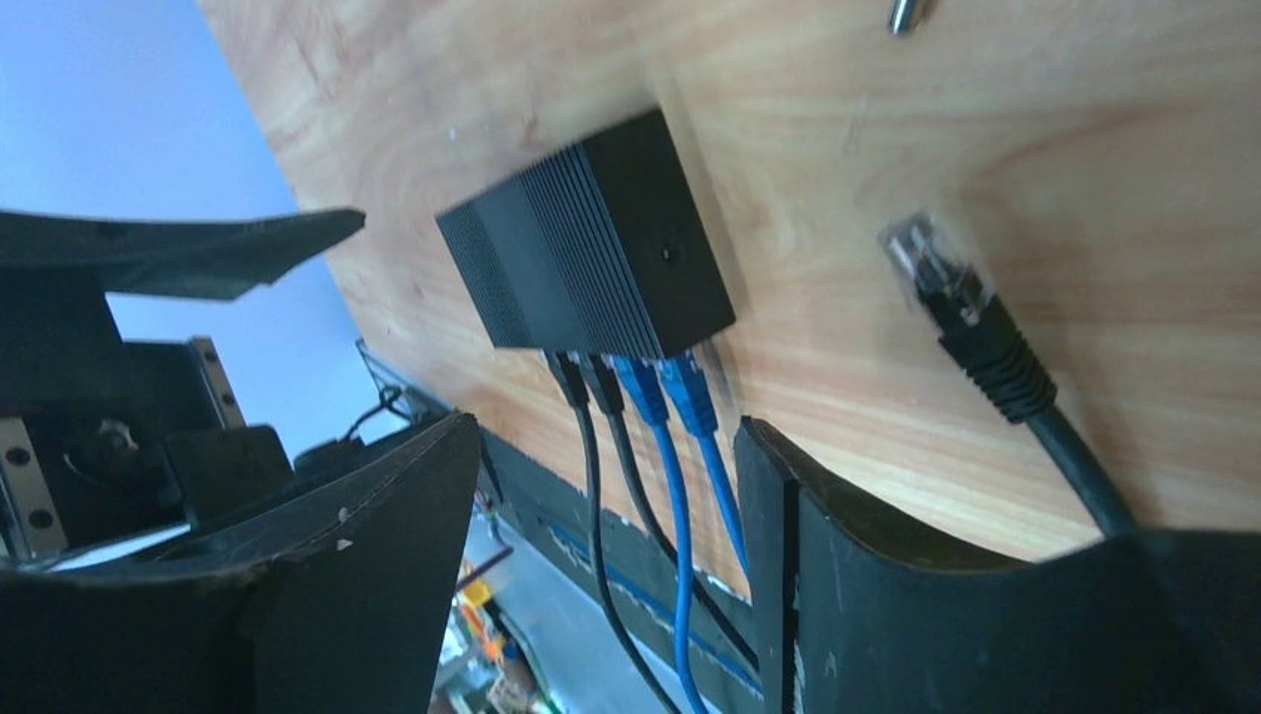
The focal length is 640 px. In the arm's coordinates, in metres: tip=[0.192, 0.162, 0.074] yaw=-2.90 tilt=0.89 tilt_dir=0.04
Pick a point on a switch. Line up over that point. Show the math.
Switch: at (597, 247)
Going straight down, the gripper lands at: (776, 322)
Error right in the image ≈ -0.044 m
Error up in the image ≈ 0.015 m
Image right, in the arm's axes = (cos(yaw), sin(yaw)) = (cos(-2.90), sin(-2.90)) = (-0.971, -0.239)
Image up, in the arm's axes = (-sin(yaw), cos(yaw)) = (0.239, -0.971)
Move = error right × image right + error up × image up = -0.044 × (-0.971, -0.239) + 0.015 × (0.239, -0.971) = (0.046, -0.004) m
Goal = tip + move = (0.192, 0.162) + (0.046, -0.004) = (0.238, 0.158) m
Length of the move = √(0.046² + (-0.004)²) = 0.046 m
Lined up to begin with (within 0.02 m)? 0.046 ≥ 0.02, so no
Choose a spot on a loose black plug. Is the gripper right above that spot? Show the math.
Loose black plug: at (952, 305)
Going straight down, the gripper lands at: (776, 322)
Error right in the image ≈ 0.048 m
Error up in the image ≈ 0.042 m
Image right, in the arm's axes = (cos(yaw), sin(yaw)) = (cos(-2.90), sin(-2.90)) = (-0.971, -0.239)
Image up, in the arm's axes = (-sin(yaw), cos(yaw)) = (0.239, -0.971)
Move = error right × image right + error up × image up = 0.048 × (-0.971, -0.239) + 0.042 × (0.239, -0.971) = (-0.037, -0.052) m
Goal = tip + move = (0.192, 0.162) + (-0.037, -0.052) = (0.155, 0.110) m
Length of the move = √((-0.037)² + (-0.052)²) = 0.064 m
Lined up (within 0.02 m)? 0.064 ≥ 0.02, so no
